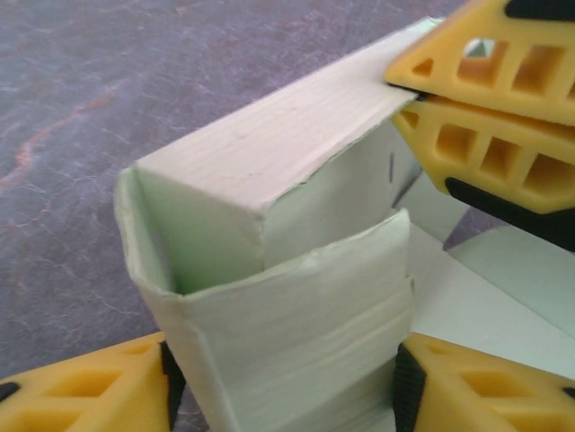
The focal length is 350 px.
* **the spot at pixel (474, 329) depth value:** 7.0 inches
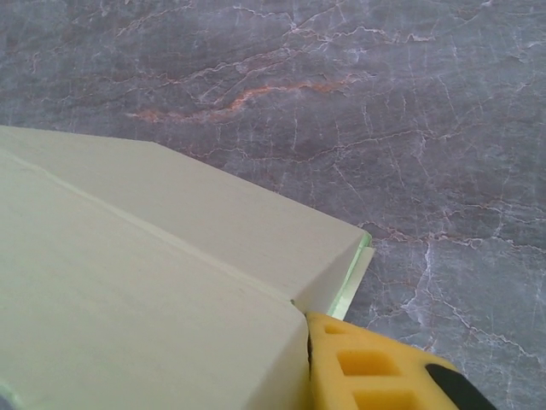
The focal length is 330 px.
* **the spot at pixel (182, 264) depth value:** 3.2 inches
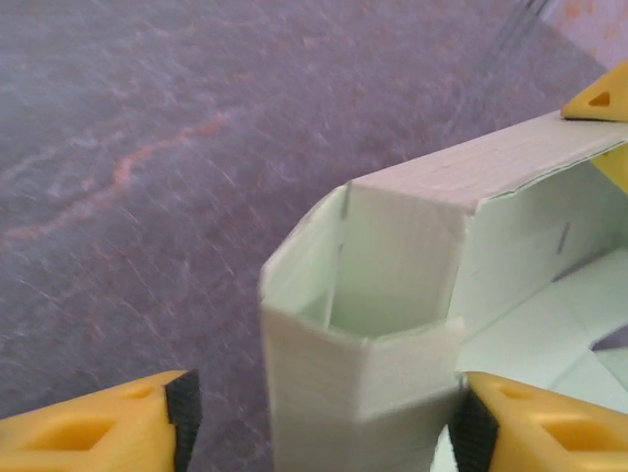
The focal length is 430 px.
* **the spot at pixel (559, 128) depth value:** 5.1 inches
